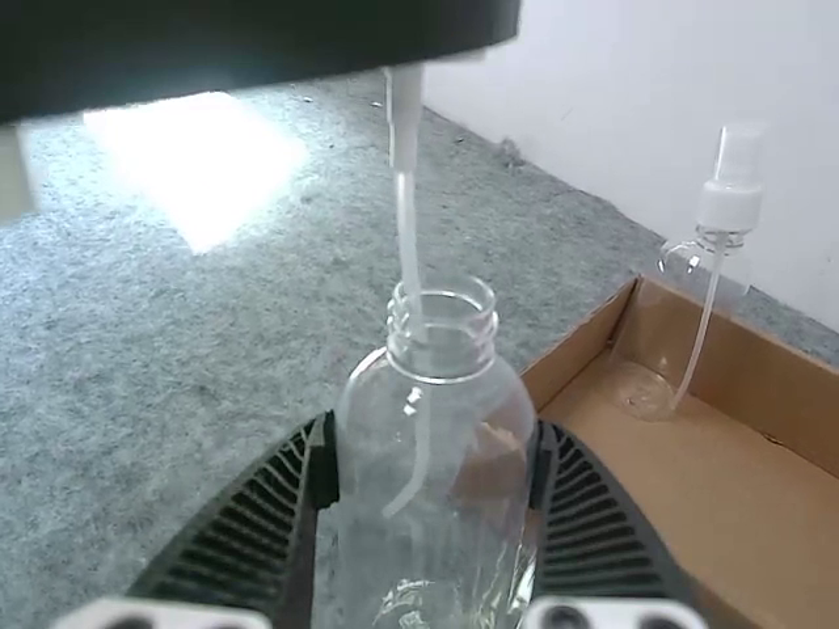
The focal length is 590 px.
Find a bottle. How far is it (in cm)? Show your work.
Position in the image: (435, 422)
Endpoints: (338, 452), (530, 452)
Span in the image = 530 - 338 = 192 px
True span ~ 3.9 cm
Distance from the camera = focal length * true span / span in the image = 590 * 3.9 / 192 = 12.0 cm
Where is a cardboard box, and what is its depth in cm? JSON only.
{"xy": [732, 478], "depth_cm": 30.1}
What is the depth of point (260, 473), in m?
0.112
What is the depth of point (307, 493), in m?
0.110
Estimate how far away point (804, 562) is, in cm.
27.0
